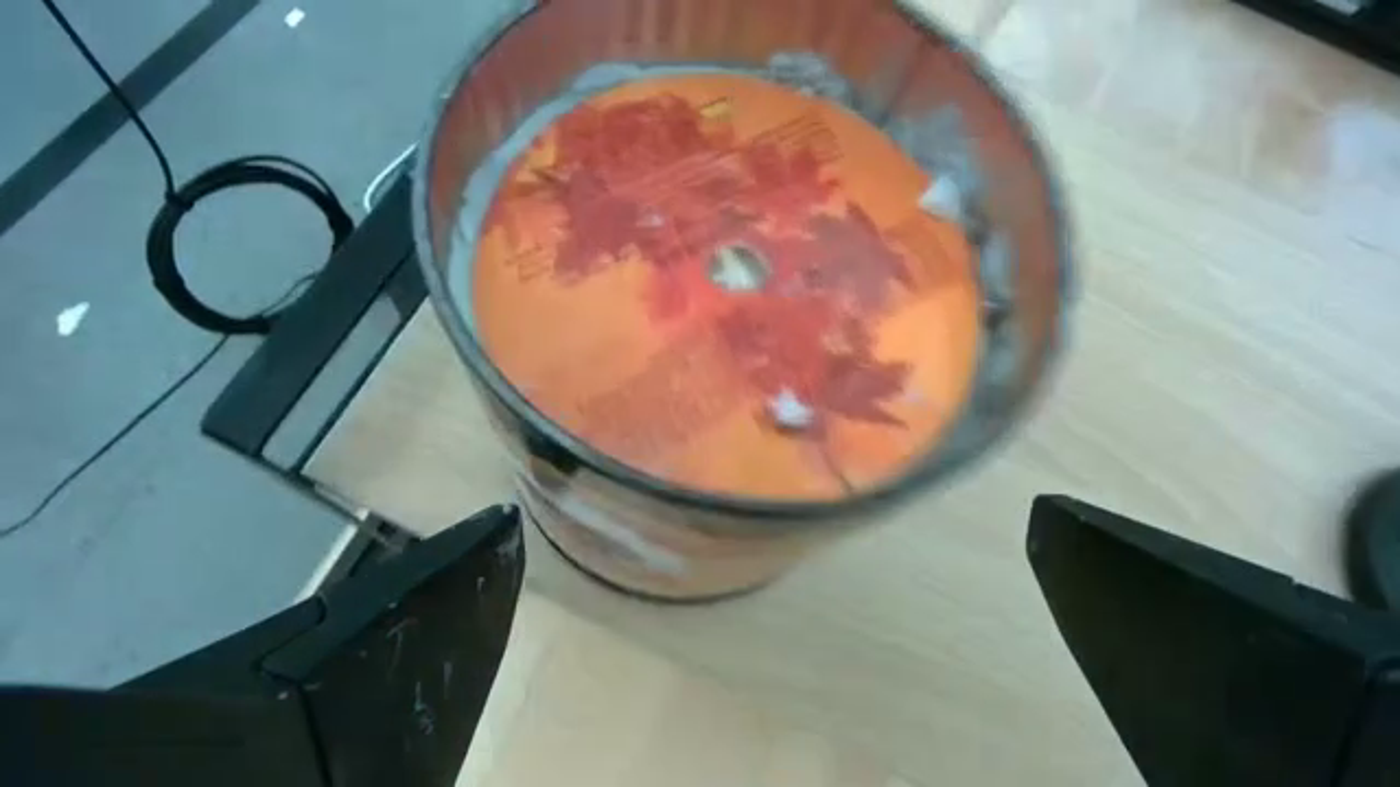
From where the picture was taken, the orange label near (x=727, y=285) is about 9 cm away.
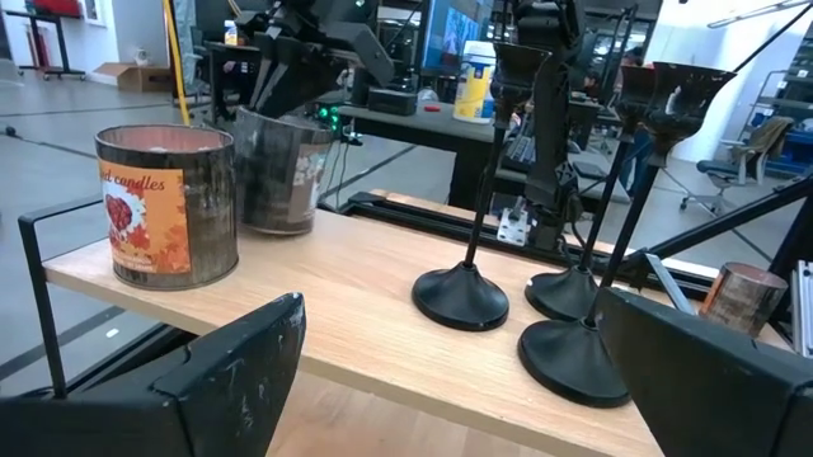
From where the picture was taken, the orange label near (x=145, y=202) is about 23 cm away.
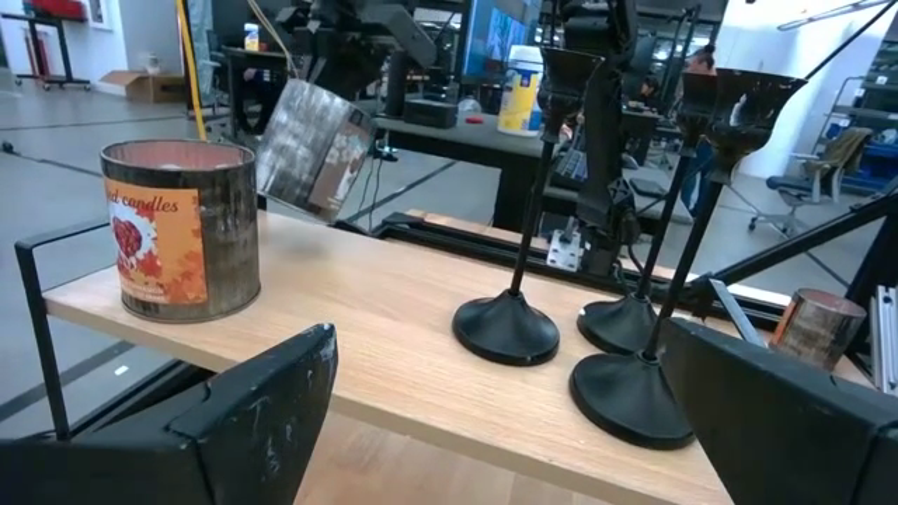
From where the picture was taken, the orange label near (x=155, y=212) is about 22 cm away.
